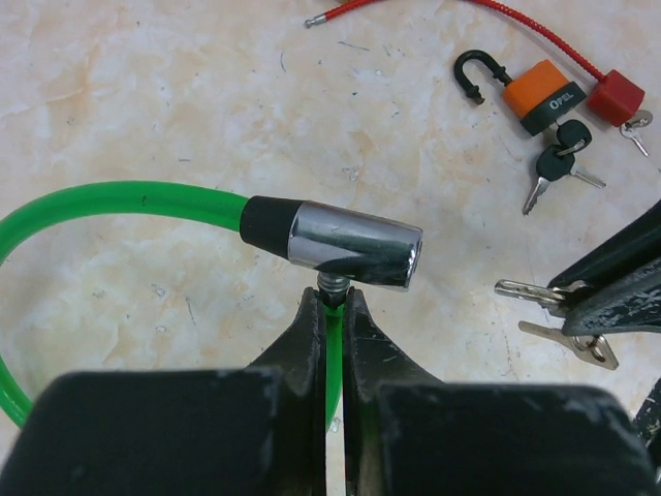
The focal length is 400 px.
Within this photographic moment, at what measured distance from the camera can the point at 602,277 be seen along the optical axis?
0.423 feet

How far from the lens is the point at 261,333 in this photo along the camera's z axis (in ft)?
0.881

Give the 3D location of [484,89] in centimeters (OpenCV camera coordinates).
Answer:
(11.5, -12.3, 31.0)

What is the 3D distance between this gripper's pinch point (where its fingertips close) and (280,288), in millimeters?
131

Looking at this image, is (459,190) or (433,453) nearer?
(433,453)

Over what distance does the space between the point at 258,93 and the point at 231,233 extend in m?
0.105

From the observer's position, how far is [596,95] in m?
0.300

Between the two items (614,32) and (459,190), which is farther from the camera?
(614,32)

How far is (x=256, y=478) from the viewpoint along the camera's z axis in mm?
30

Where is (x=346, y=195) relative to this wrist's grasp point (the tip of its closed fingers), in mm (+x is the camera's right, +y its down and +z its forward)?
(7, -57, 138)

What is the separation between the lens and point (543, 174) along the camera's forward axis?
294 millimetres

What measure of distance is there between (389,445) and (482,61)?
336mm

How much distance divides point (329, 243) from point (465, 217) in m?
0.198

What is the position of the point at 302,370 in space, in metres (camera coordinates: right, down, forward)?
(-0.006, 0.023, 0.077)

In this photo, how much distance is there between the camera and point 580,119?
0.314m

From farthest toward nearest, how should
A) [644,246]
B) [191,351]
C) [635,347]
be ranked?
[635,347] → [191,351] → [644,246]

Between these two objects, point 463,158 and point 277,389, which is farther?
point 463,158

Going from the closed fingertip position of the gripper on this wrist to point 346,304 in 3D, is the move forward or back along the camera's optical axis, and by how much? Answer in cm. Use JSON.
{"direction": "back", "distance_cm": 2.1}

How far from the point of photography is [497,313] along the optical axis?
11.23 inches

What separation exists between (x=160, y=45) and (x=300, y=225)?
0.248 metres

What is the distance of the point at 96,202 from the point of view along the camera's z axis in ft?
0.492

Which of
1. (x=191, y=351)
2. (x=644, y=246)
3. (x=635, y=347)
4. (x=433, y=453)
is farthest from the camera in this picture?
(x=635, y=347)

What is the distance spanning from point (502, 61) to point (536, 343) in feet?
0.712

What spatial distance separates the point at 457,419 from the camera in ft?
0.103

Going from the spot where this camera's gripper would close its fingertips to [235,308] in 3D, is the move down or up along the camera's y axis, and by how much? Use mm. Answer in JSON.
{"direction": "down", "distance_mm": 21}

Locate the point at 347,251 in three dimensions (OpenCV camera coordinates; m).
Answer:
(0.003, 0.001, 0.121)

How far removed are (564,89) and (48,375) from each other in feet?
1.315
